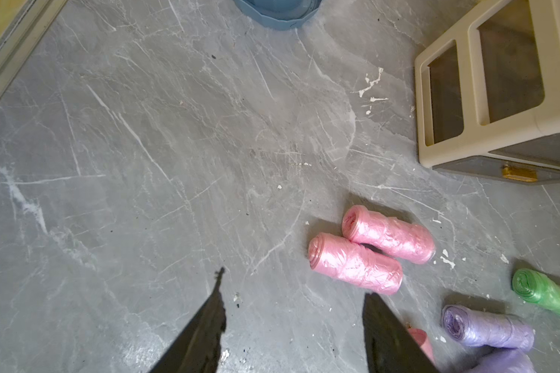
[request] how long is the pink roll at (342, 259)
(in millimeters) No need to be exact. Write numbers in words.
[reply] one hundred three millimetres
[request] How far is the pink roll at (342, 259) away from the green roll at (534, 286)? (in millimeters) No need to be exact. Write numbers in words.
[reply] two hundred seventy millimetres
